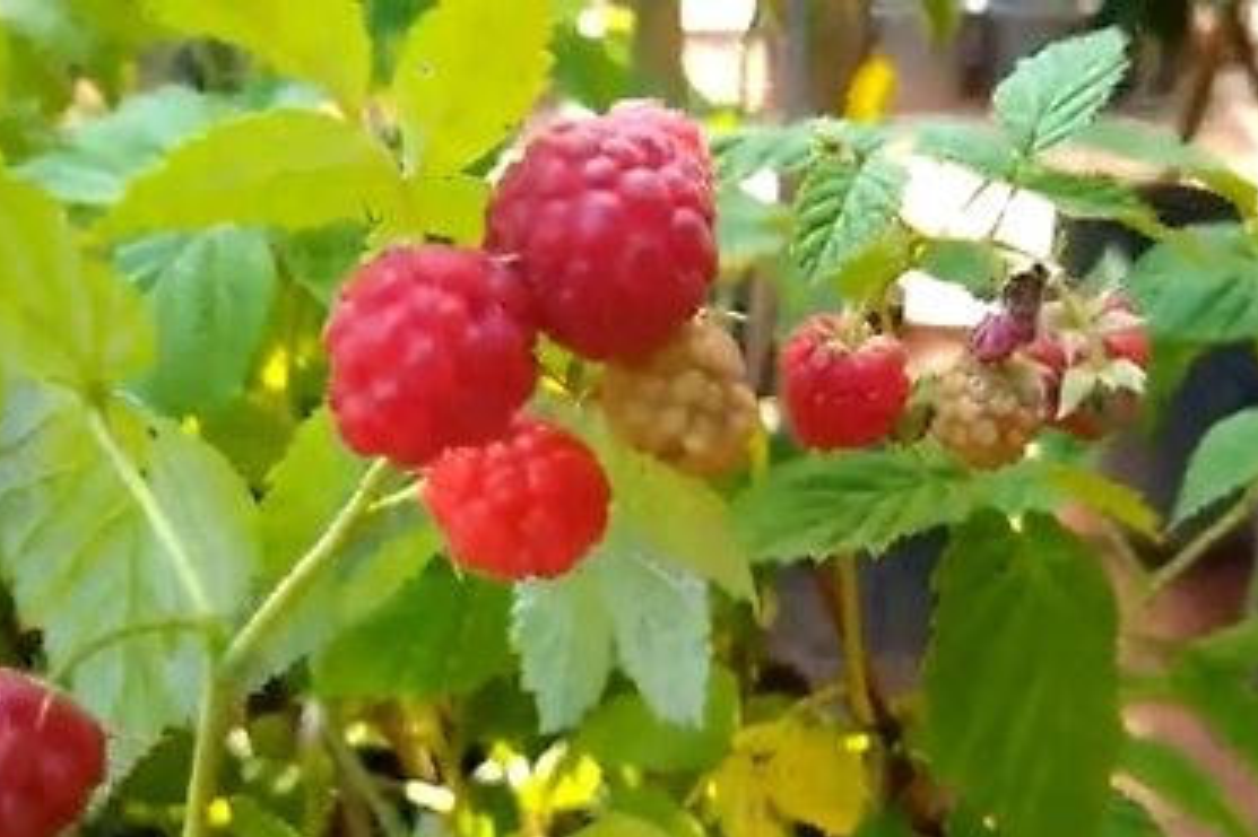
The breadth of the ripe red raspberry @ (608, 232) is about 1.9cm.
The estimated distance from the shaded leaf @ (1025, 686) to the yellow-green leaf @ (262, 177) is 17.2cm.
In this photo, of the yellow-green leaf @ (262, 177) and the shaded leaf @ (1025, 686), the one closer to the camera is the yellow-green leaf.
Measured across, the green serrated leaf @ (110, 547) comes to 3.5cm.
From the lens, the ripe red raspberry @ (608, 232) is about 31.8cm away.
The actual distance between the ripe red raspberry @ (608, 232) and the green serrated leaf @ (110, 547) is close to 9.6cm.
